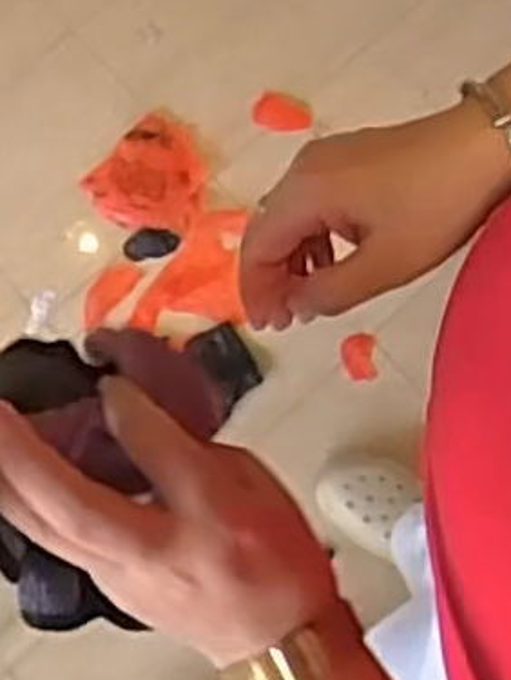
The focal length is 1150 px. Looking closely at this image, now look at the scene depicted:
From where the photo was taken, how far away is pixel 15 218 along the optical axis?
4.832ft

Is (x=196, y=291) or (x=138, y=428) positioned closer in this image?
(x=138, y=428)

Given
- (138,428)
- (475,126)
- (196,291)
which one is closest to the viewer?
(138,428)

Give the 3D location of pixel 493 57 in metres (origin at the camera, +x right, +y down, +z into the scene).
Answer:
(0.346, -0.411, 1.669)

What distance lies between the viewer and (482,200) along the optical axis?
48.6cm

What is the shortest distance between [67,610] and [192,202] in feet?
3.597

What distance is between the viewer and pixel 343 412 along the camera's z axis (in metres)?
1.400

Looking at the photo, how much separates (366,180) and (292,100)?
1.129m

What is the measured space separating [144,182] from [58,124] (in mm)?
147

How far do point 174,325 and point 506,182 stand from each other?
982 mm

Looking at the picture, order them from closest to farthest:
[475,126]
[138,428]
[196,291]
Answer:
[138,428], [475,126], [196,291]

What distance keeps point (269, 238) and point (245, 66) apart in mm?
1134

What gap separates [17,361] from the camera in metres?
0.437

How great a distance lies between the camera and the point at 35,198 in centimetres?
148.0

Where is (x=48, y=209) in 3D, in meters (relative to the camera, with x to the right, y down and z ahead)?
(-0.271, -0.170, 1.485)

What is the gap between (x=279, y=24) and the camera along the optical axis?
5.350ft

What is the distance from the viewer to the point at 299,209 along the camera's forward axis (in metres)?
0.491

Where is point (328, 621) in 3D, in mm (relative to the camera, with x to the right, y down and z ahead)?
(26, 101, 442)

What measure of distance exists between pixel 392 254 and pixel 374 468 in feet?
3.081

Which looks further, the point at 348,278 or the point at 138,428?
the point at 348,278

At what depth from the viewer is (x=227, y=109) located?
5.114 ft

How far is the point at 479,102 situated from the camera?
19.39 inches
